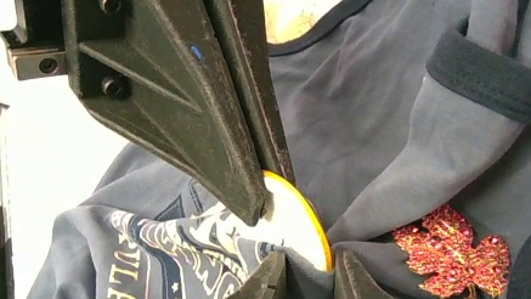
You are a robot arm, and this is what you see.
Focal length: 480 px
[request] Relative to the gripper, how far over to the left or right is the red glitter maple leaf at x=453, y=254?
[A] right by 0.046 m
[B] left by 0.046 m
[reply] [A]
